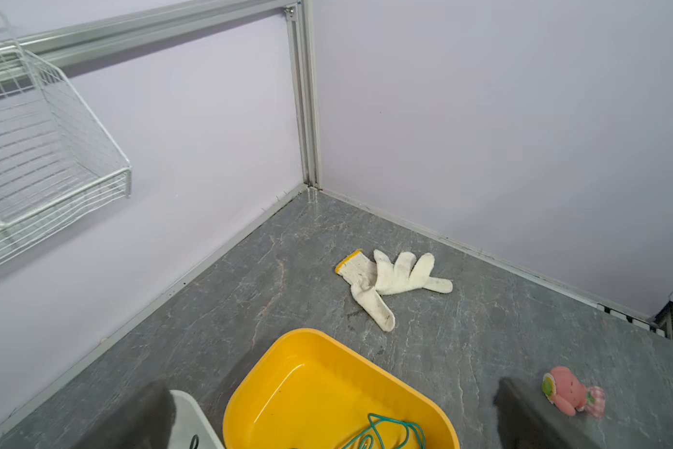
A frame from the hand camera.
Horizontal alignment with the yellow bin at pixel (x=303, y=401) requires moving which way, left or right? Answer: Left.
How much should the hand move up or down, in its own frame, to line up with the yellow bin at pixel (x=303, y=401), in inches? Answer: 12.6 inches down.
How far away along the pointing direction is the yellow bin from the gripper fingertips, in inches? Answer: 8.9 inches.
